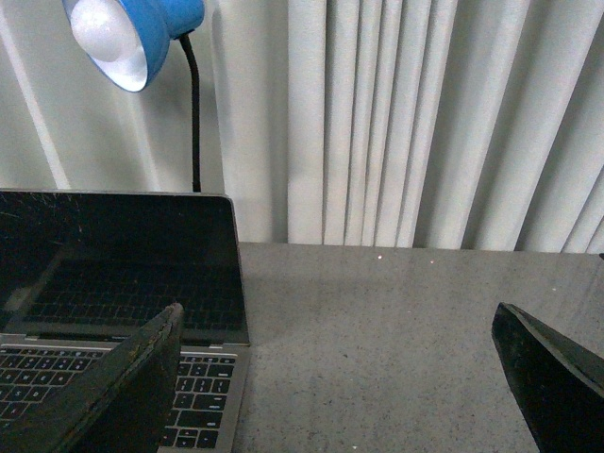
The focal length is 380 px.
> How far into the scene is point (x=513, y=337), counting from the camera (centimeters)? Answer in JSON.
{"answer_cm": 9.2}
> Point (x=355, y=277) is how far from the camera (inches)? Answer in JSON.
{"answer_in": 22.1}
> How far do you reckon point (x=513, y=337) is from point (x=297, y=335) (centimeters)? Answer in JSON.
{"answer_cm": 38.7}
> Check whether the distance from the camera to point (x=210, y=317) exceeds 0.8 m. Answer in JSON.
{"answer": false}
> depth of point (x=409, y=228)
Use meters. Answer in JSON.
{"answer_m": 0.615}
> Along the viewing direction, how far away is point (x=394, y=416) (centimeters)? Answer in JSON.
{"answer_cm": 36.8}
